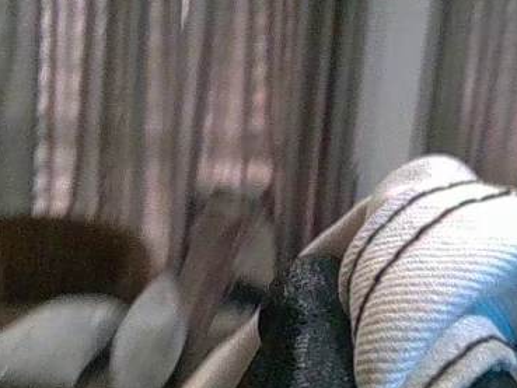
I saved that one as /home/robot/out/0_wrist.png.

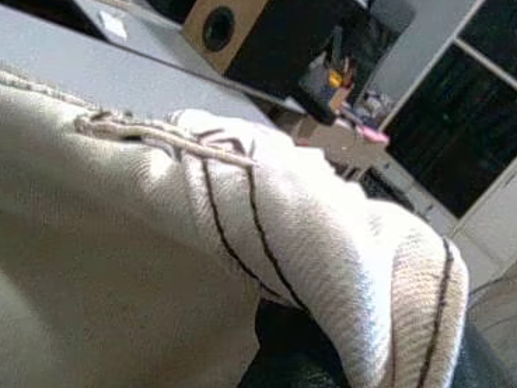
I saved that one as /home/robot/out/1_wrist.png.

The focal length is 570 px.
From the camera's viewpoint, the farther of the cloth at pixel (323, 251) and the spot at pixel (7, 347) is the spot at pixel (7, 347).
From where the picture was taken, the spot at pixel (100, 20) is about 101.5 centimeters away.
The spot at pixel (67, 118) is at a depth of 9.4 centimeters.
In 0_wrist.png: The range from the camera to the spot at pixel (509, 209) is 7.5 centimeters.
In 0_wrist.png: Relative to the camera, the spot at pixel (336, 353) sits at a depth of 6.4 centimeters.
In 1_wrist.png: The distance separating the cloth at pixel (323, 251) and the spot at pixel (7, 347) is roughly 7.8 centimeters.
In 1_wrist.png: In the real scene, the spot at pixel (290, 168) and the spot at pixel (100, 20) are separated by 102.1 centimeters, point to point.
